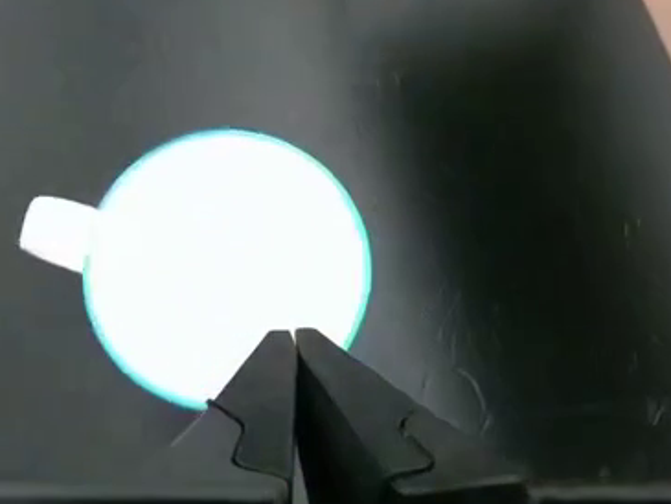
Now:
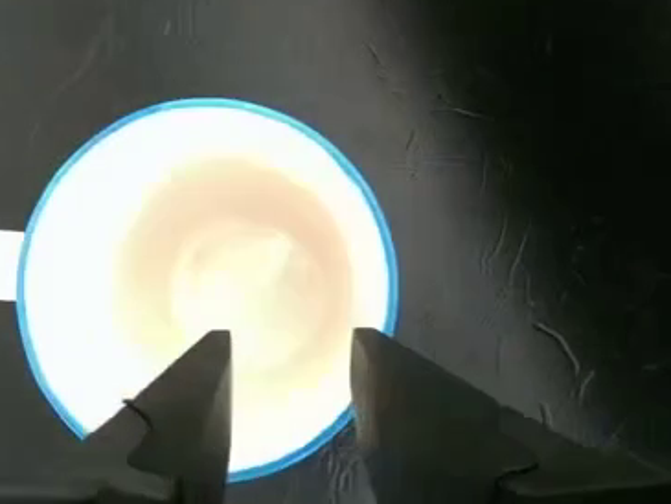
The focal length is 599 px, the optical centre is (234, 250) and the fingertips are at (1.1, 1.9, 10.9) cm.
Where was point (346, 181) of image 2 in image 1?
[350, 218]
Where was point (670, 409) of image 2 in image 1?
[549, 449]
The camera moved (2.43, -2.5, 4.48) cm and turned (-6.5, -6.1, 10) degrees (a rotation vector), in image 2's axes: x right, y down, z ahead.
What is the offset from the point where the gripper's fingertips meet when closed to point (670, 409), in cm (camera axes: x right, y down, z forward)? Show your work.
Match in image 1: (549, 449)
Lens distortion: small
With the camera's turn undone = (549, 449) rotated by (6.5, 6.1, -10) degrees = (651, 322)
Shift in y = 322 - 409 = -87 px
Pixels from centre = 322 - 250 = 72 px
Depth = (focal length × move down - pixels from centre × move ahead) / shift = (599 × (-2.5) - 72 × 4.48) / (-87) = (-1497.5 - 322.56) / (-87) = -1820.06 / (-87) = 20.9 cm
Right of the camera ≈ 15.4 cm
Down from the camera ≈ 5.6 cm
Offset = (right, down, depth) - fingertips = (15.4, 5.6, 20.9) - (1.1, 1.9, 10.9) = (14.3, 3.7, 10.0) cm
Between the fingers? no
